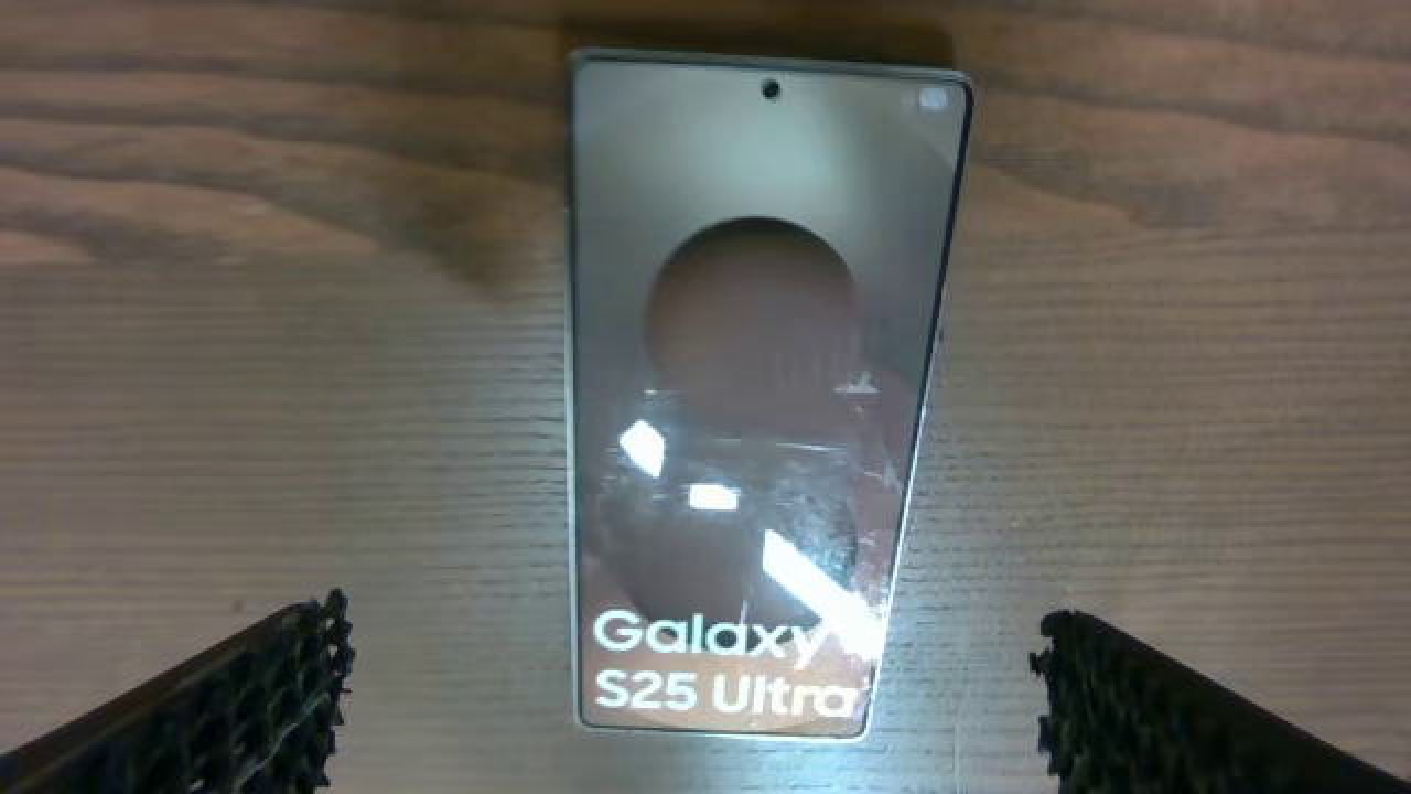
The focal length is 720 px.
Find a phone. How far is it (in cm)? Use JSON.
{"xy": [766, 168], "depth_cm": 13.9}
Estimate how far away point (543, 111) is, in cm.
14.2
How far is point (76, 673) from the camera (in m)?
0.187
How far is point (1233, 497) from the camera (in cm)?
17.8
